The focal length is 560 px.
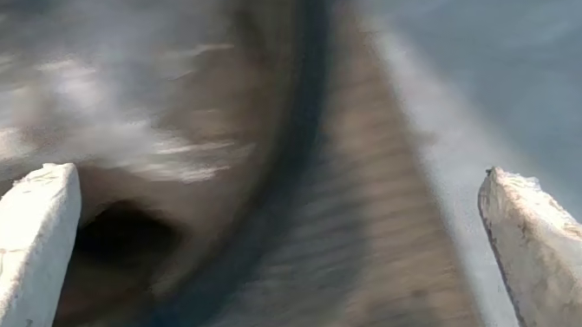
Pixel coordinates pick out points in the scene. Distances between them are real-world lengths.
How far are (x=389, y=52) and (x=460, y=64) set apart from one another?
0.06 meters

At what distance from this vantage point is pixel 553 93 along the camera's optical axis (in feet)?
1.70

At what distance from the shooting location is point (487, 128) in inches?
20.02

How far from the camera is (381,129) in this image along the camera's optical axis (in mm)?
495

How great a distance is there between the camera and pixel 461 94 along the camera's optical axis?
50.5cm

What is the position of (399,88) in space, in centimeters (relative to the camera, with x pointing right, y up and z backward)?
(9.0, 6.2, -49.6)

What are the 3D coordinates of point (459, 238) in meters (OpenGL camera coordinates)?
(0.147, -0.068, -0.507)

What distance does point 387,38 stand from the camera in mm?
494

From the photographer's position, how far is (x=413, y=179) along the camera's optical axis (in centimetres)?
50.0

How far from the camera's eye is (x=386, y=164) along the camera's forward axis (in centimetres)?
49.6

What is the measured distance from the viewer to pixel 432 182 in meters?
0.50

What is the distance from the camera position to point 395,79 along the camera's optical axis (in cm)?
49.5

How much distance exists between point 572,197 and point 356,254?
19.9 cm

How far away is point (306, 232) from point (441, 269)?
0.13 m

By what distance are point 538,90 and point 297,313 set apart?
285 mm

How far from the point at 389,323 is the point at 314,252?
9.5cm

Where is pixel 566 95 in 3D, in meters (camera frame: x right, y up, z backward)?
(0.238, 0.057, -0.519)
